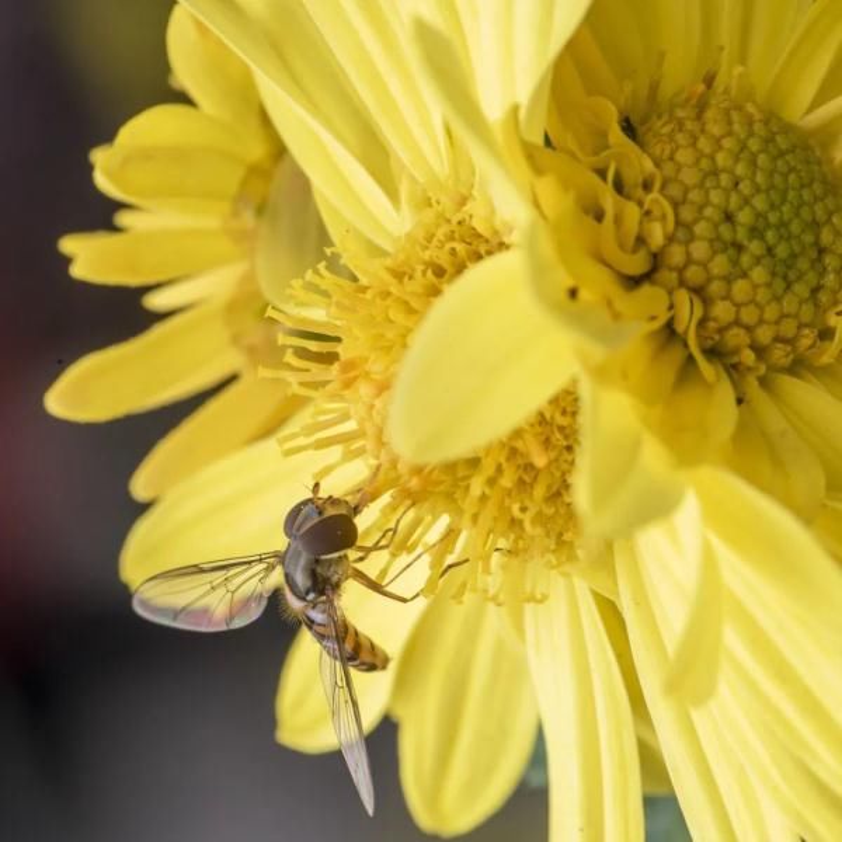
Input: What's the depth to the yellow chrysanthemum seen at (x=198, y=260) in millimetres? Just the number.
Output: 73
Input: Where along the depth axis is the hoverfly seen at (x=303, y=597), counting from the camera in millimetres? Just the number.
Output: 67
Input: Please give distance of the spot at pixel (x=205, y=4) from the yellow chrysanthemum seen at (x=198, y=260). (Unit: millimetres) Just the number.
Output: 15
